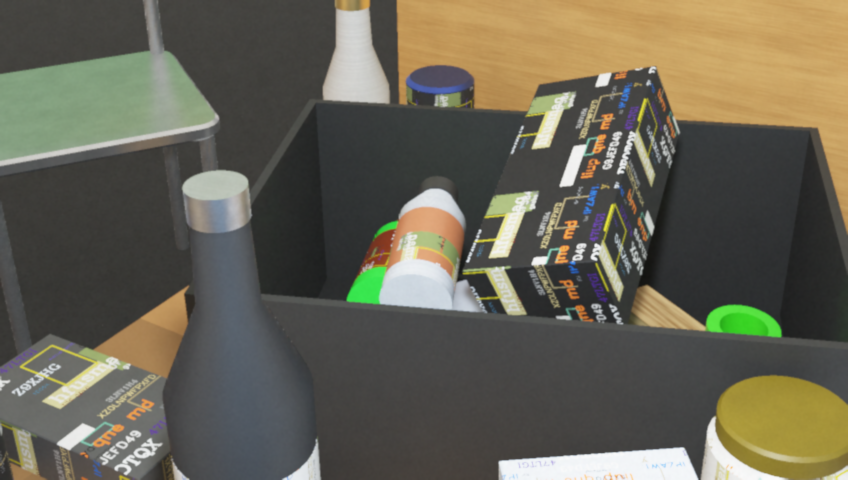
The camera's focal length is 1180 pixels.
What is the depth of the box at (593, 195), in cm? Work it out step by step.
True span ≈ 10.8 cm
Edges: (503, 171), (657, 212)
Apparent span = √((657 - 503)² + (212 - 171)²) = 159 px
Distance from the camera = focal length · true span / apparent span = 1180 · 10.8 / 159 = 80.2 cm
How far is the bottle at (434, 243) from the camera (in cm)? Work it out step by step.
True span ≈ 4.7 cm
Edges: (394, 237), (461, 248)
Apparent span = √((461 - 394)² + (248 - 237)²) = 68 px
Distance from the camera = focal length · true span / apparent span = 1180 · 4.7 / 68 = 81.6 cm
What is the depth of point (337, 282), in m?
1.037
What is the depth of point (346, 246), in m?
1.023
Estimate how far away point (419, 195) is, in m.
0.858
